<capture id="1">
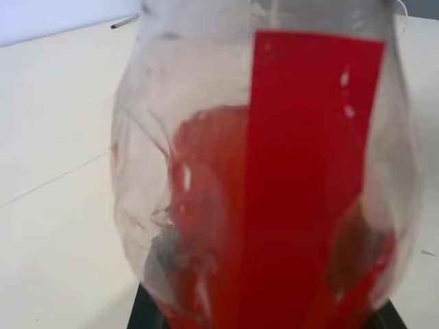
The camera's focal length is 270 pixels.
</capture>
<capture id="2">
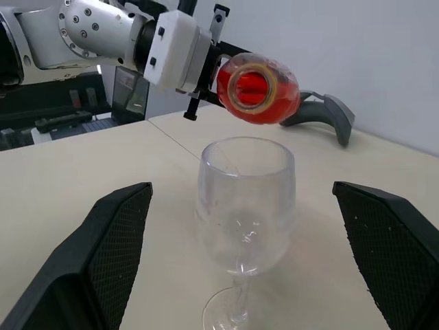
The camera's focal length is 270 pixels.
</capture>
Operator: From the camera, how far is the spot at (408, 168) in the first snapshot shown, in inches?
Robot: 8.3
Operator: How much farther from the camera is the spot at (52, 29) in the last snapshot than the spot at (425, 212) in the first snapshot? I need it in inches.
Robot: 1.3
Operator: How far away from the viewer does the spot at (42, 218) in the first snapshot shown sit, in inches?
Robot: 7.1
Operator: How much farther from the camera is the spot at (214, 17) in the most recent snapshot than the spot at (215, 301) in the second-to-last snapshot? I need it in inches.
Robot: 5.5
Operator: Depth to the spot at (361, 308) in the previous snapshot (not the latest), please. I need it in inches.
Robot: 2.8
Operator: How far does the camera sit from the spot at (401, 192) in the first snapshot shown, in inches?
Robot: 7.7
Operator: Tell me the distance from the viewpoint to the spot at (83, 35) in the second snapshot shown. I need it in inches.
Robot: 8.6
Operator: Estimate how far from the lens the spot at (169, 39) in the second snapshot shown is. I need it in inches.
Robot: 6.7
